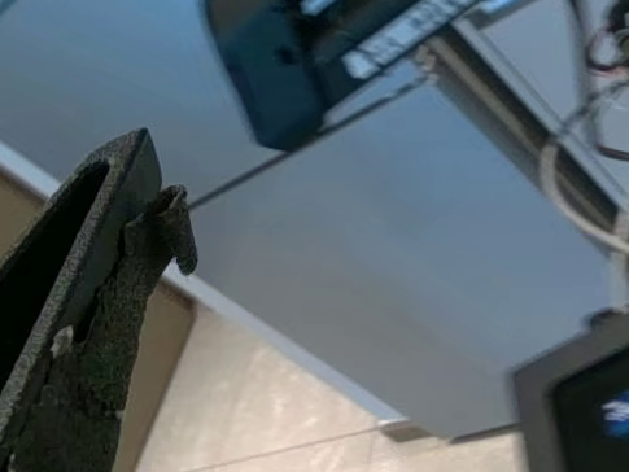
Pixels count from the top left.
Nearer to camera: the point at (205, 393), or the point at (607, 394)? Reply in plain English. Of the point at (607, 394) and the point at (205, 393), the one nearer the lens is the point at (607, 394).
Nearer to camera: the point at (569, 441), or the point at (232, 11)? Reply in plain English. Of the point at (232, 11) and the point at (569, 441), the one nearer the lens is the point at (569, 441).
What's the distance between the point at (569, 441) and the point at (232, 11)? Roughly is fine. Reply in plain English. The actual distance between the point at (569, 441) and the point at (232, 11) is close to 39 centimetres.
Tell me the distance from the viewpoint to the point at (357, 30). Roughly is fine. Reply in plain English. By my estimate, the point at (357, 30) is 64 centimetres from the camera.
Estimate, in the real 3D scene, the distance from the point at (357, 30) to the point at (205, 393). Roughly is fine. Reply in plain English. Going straight from the point at (357, 30) to the point at (205, 393) covers 235 centimetres.
